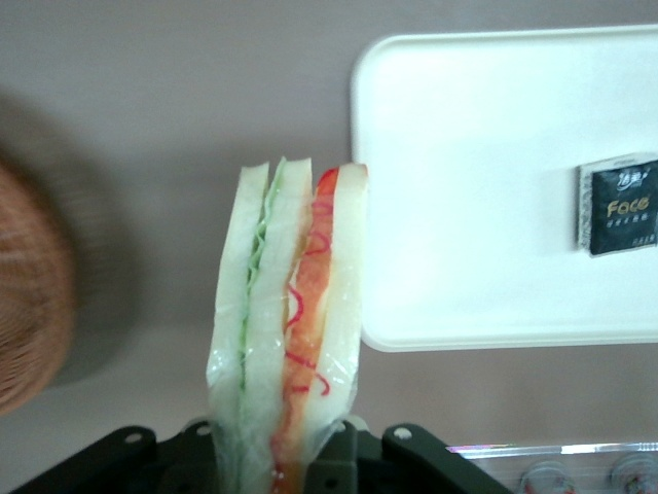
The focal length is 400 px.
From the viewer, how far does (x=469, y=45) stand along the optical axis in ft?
0.960

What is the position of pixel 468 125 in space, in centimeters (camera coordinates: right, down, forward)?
(10.7, -10.0, 31.2)

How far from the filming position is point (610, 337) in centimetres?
38.1

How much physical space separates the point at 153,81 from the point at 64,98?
0.237 feet

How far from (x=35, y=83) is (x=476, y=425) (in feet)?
1.667

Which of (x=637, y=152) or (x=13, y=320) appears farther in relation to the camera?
(x=13, y=320)

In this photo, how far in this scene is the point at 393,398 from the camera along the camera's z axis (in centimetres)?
41.1

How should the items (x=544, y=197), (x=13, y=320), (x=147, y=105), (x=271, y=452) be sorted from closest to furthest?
1. (x=271, y=452)
2. (x=147, y=105)
3. (x=544, y=197)
4. (x=13, y=320)

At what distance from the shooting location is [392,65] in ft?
0.976

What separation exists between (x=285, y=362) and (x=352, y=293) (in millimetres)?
28

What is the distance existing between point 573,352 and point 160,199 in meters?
0.411

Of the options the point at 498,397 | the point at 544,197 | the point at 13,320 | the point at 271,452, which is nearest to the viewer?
the point at 271,452

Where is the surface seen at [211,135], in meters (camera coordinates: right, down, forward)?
(-0.096, -0.093, 0.318)

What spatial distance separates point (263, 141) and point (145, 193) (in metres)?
0.111

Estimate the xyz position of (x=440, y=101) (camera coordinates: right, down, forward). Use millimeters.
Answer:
(84, -116, 306)

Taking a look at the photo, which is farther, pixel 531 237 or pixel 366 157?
pixel 531 237

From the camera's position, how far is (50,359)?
0.326 meters

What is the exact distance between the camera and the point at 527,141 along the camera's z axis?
31.6 centimetres

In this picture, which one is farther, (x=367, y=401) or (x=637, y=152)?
(x=367, y=401)

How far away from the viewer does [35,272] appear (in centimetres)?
34.7

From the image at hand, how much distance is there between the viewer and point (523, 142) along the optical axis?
1.038ft

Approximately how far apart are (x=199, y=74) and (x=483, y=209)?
0.252 metres

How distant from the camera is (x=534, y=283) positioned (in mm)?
361
